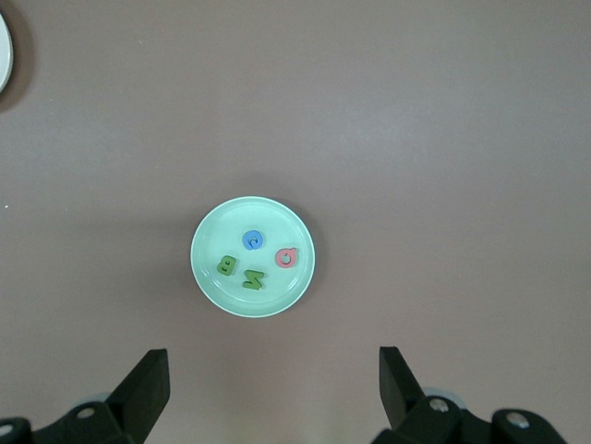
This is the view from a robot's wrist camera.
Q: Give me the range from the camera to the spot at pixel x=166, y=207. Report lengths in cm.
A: 58.8 cm.
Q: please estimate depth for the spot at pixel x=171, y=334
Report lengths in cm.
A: 62.2 cm.
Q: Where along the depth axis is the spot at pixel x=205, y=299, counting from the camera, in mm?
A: 610 mm.
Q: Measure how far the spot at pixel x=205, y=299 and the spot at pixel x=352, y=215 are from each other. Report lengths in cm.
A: 28.6 cm.
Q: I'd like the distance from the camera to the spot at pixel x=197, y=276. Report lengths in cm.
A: 57.5 cm.
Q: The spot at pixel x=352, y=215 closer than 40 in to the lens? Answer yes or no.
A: Yes.
